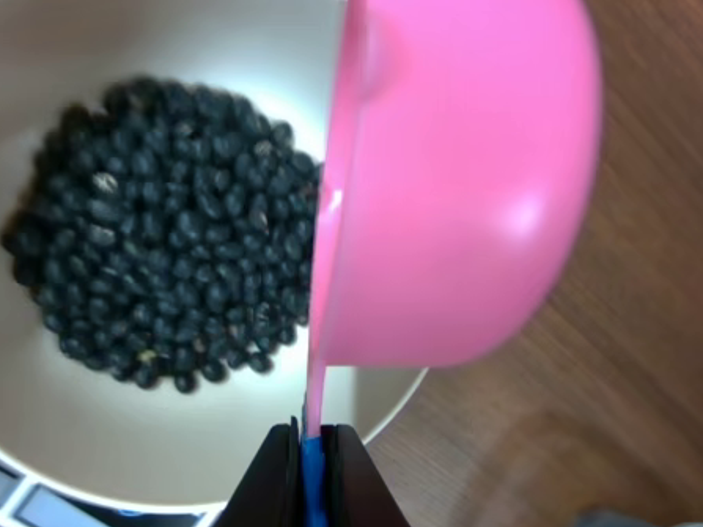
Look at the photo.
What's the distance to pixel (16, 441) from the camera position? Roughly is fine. ~13 centimeters.
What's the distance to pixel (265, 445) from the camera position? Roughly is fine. ~8 centimeters.
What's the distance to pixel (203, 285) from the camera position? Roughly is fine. ~19 centimeters.
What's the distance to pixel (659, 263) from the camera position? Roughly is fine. ~34 centimeters.
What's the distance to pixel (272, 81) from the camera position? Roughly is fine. ~20 centimeters.
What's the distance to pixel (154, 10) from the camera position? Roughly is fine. ~16 centimeters.
